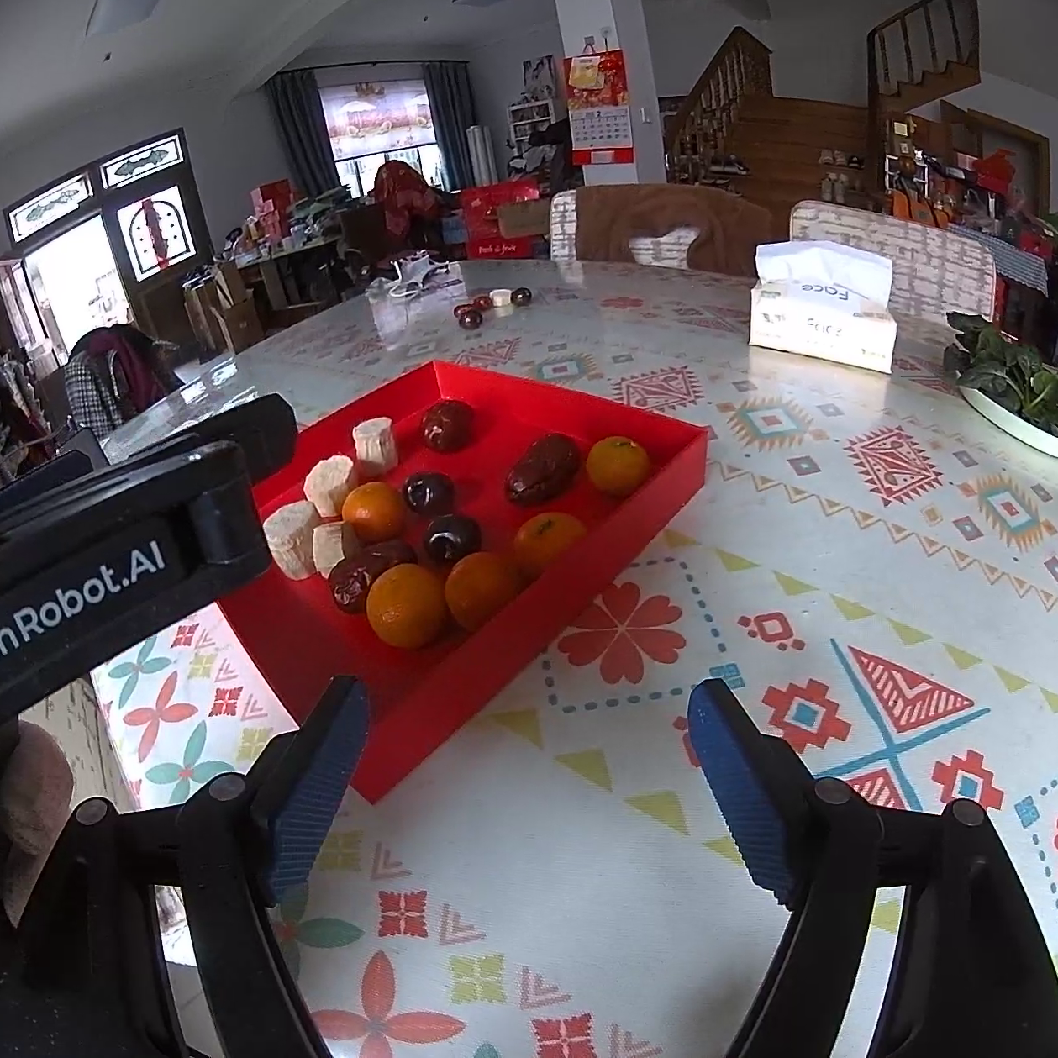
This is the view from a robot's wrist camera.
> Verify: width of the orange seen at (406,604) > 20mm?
yes
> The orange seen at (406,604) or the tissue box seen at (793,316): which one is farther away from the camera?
tissue box
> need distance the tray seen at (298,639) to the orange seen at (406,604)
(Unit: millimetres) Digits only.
70
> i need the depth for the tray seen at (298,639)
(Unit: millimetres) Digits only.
227
